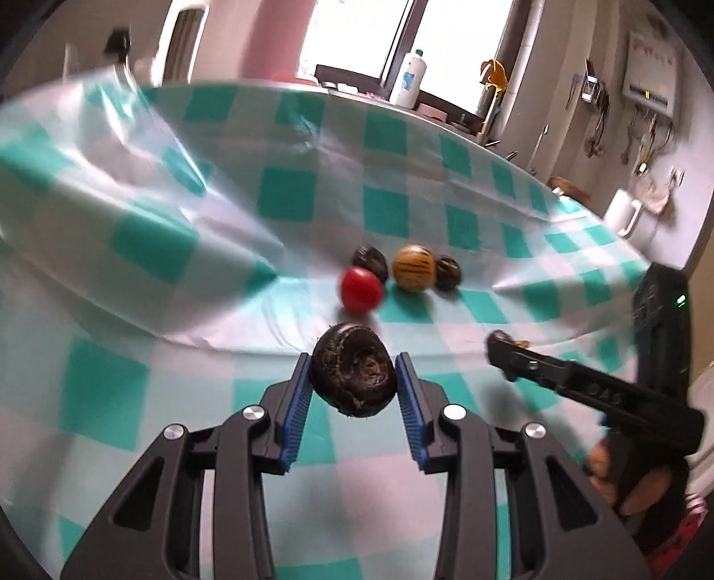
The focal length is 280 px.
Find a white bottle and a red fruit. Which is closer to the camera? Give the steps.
White bottle: at (405, 91), depth ≈ 77.7 cm
Red fruit: at (360, 288), depth ≈ 21.6 cm
Comparison: 21.6 < 77.7
Answer: red fruit
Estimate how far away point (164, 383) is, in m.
0.129
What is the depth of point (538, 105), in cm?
84.2
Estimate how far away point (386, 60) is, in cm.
79.2
